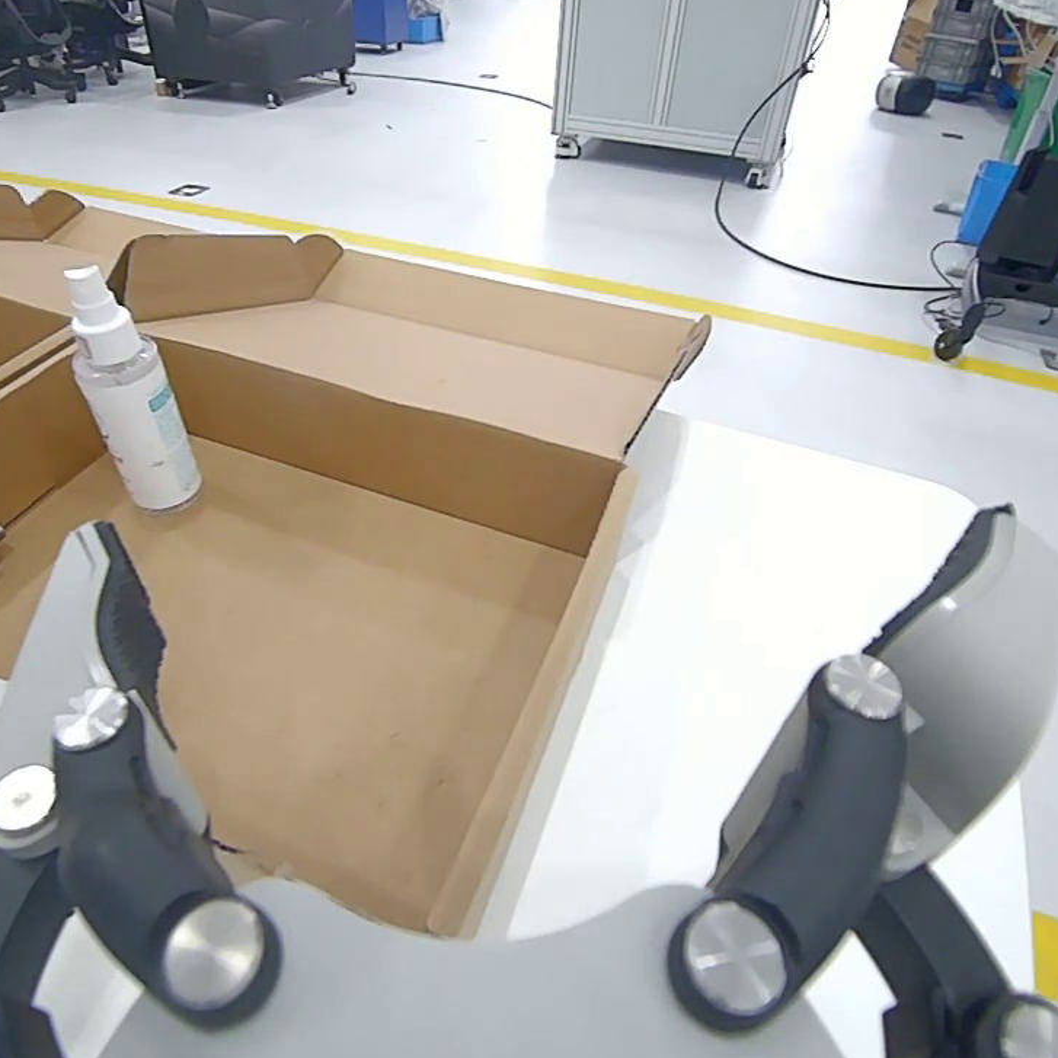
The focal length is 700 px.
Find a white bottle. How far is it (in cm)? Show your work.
Position in the image: (118, 370)
Edge pixels: (74, 269), (180, 505)
Size in the image = √((180 - 74)² + (505 - 269)²) = 259 px
Physical size ≈ 13.3 cm
Distance from the camera = focal length × physical size / size in the image = 700 × 13.3 / 259 = 35.9 cm
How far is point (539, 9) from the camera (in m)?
6.019
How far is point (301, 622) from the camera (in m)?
0.339
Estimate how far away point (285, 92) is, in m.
3.782
